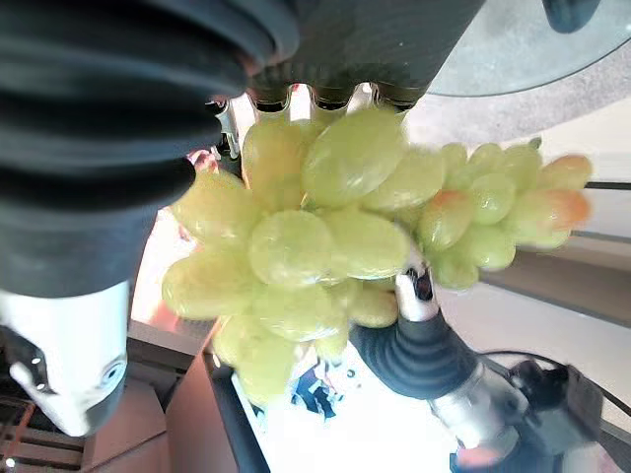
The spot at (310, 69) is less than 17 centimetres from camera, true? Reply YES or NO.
YES
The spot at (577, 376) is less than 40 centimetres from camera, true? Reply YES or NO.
YES
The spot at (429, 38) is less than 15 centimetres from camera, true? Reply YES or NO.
YES
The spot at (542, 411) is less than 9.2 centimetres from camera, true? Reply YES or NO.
NO
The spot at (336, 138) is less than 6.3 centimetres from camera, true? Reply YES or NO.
NO
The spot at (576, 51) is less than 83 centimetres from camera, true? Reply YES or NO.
YES
